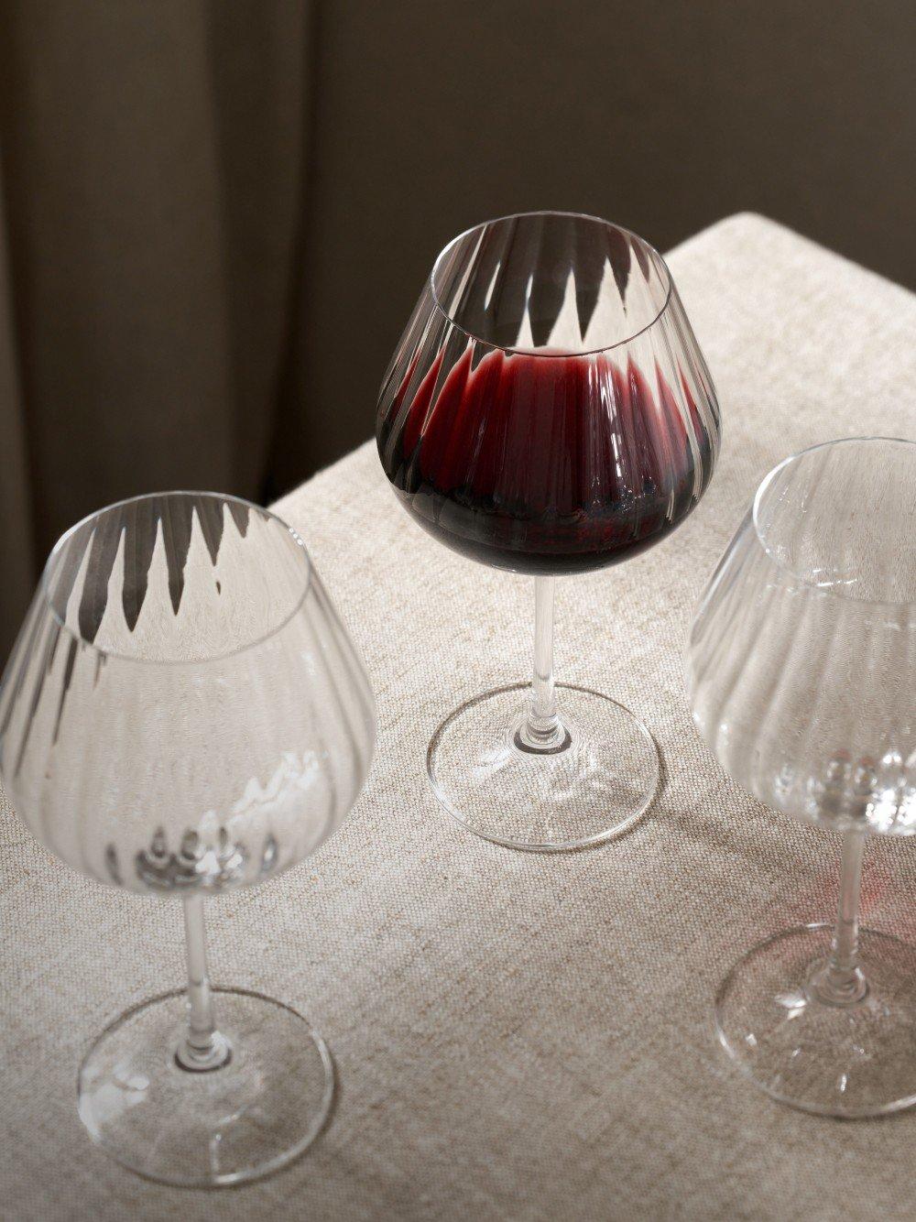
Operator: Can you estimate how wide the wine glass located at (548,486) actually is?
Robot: 103 mm
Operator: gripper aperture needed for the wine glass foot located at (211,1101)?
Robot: 77 mm
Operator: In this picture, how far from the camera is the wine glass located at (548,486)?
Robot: 770 mm
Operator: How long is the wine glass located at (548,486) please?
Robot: 209 mm
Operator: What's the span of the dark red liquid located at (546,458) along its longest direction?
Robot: 107 mm
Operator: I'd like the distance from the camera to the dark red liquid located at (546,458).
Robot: 766 mm
